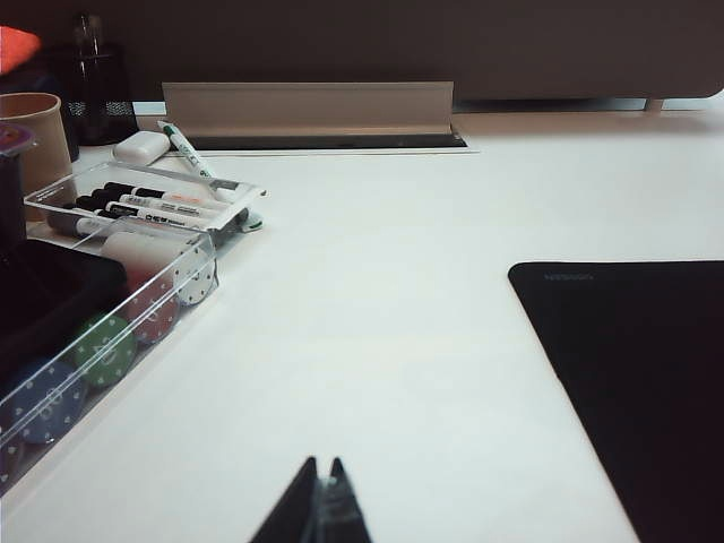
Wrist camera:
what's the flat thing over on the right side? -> it's a black mat with rounded corners, like a mouse or desk pad.
Tell me how far into the scene the white table seen at x=373, y=294 sits, measured from the camera. Report lengths in cm. Leave out the unit. -> 37.0
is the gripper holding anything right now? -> no, the gripper isn't holding anything, its dark tips are just over the bare surface.
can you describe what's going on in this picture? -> it's a white desk with a clear plastic organizer on the left holding markers and round poker-style chips in a few colors. there's a tan cup and a black mesh holder behind it, and a black mat on the right. the middle of the desk is empty, with dark gripper tips showing at the bottom.
Tell me if the spot at pixel x=348, y=248 is nearer to the camera than 70 centimeters. (yes/no) -> yes
Tell me which of the spot at pixel x=658, y=430 and the spot at pixel x=273, y=332 sits nearer to the lens. -> spot at pixel x=658, y=430
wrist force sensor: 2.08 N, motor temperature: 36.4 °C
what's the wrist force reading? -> 2.08 N
